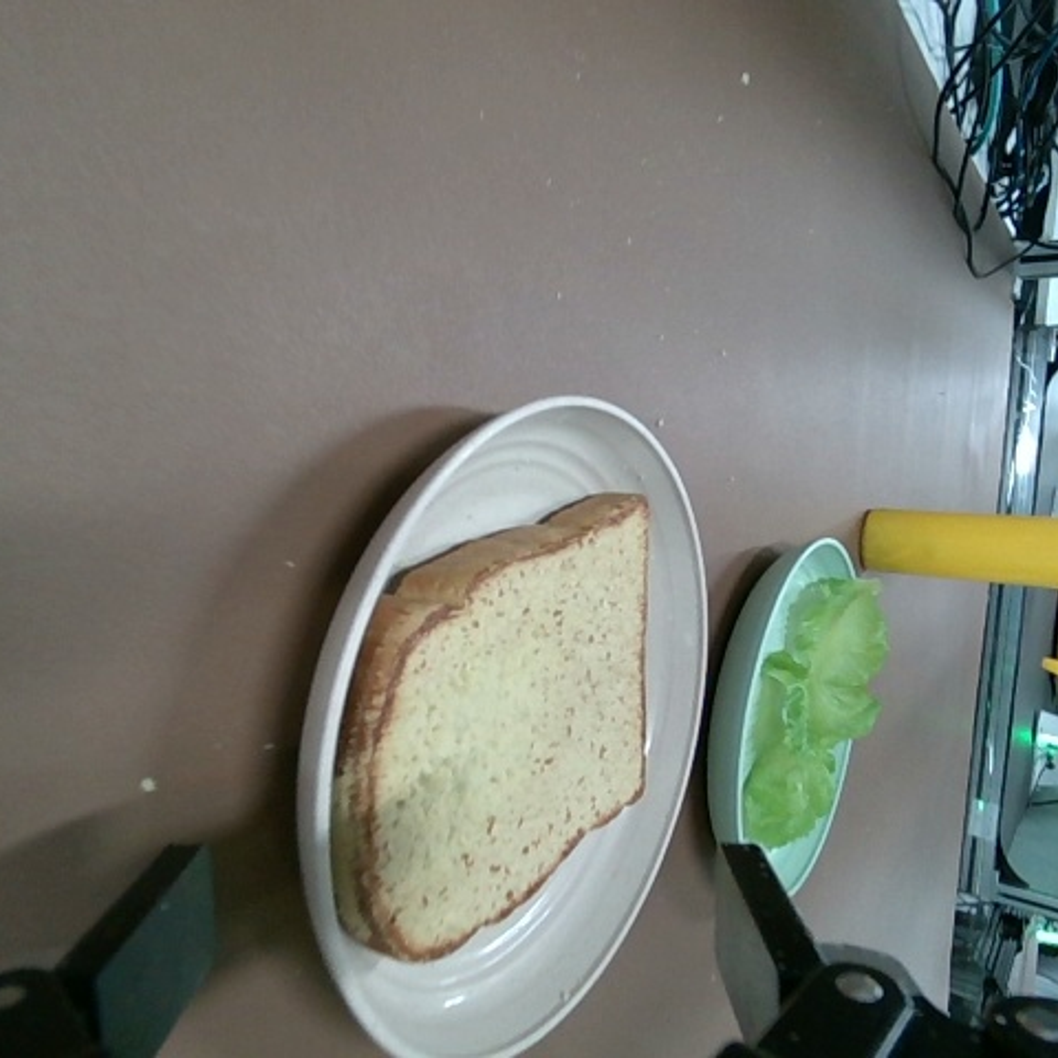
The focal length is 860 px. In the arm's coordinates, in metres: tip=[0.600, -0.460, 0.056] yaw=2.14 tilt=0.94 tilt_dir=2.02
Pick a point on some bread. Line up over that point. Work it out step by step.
Bread: pixel (492, 748)
Where the gripper would land: (302, 794)
Error right in the image ≈ 0.059 m
Error up in the image ≈ -0.009 m (measured in the arm's xy plane; from this camera angle, the point appears above the landing spot)
Image right, in the arm's axes = (cos(yaw), sin(yaw)) = (cos(2.14), sin(2.14)) = (-0.539, 0.842)
Image up, in the arm's axes = (-sin(yaw), cos(yaw)) = (-0.842, -0.539)
Move = error right × image right + error up × image up = 0.059 × (-0.539, 0.842) + (-0.009) × (-0.842, -0.539) = (-0.024, 0.055) m
Goal = tip + move = (0.600, -0.460) + (-0.024, 0.055) = (0.576, -0.405) m
Length of the move = √((-0.024)² + 0.055²) = 0.060 m
Lined up to begin with (within 0.02 m)? 0.060 ≥ 0.02, so no
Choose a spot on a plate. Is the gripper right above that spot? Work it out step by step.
Plate: pixel (497, 992)
Where the gripper would land: (302, 794)
Error right in the image ≈ 0.076 m
Error up in the image ≈ -0.104 m
Image right, in the arm's axes = (cos(yaw), sin(yaw)) = (cos(2.14), sin(2.14)) = (-0.539, 0.842)
Image up, in the arm's axes = (-sin(yaw), cos(yaw)) = (-0.842, -0.539)
Move = error right × image right + error up × image up = 0.076 × (-0.539, 0.842) + (-0.104) × (-0.842, -0.539) = (0.047, 0.120) m
Goal = tip + move = (0.600, -0.460) + (0.047, 0.120) = (0.647, -0.340) m
Length of the move = √(0.047² + 0.120²) = 0.129 m
Lined up (within 0.02 m)? 0.129 ≥ 0.02, so no
